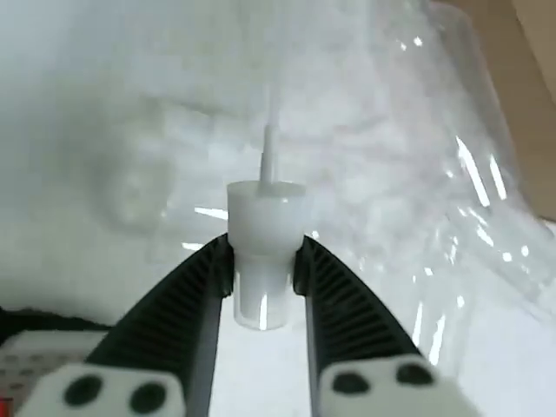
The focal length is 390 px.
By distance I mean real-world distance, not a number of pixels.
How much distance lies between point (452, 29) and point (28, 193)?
243 mm

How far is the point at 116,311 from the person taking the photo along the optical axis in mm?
209

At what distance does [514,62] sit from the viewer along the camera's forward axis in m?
0.229

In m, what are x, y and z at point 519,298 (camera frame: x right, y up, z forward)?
(0.160, -0.062, 0.258)

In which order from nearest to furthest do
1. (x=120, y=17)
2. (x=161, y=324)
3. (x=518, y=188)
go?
1. (x=161, y=324)
2. (x=120, y=17)
3. (x=518, y=188)

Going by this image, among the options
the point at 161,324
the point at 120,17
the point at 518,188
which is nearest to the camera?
the point at 161,324

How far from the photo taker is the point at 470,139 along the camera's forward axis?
239 millimetres

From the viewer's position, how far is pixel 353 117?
21.7cm

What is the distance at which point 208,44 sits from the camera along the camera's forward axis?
0.644ft

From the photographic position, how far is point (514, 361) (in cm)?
26.6

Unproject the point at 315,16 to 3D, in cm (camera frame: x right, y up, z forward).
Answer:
(2.2, 9.6, 20.4)

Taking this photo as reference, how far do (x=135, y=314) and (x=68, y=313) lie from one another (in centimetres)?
13.2

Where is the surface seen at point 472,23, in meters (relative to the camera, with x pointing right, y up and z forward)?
(0.113, 0.102, 0.225)

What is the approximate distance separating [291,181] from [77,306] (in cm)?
12.9

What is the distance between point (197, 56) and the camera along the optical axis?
19.6cm

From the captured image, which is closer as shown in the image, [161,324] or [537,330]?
[161,324]

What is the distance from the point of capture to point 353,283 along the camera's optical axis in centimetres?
11.1

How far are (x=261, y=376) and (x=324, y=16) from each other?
0.666ft

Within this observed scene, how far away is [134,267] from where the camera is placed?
0.206 metres

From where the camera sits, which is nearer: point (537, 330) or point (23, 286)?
point (23, 286)

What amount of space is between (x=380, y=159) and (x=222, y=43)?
10.6 cm

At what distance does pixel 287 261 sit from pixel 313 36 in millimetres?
131

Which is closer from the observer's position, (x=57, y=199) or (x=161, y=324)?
(x=161, y=324)
